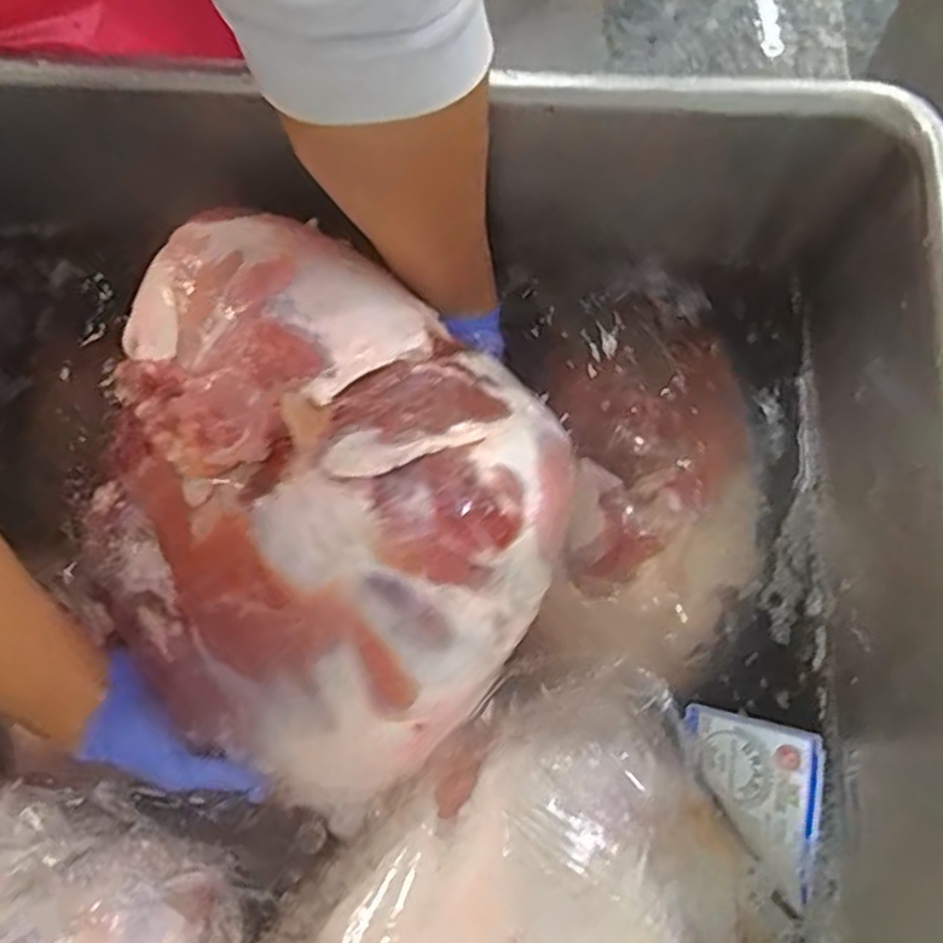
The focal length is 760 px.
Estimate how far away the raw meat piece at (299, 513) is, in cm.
43.4
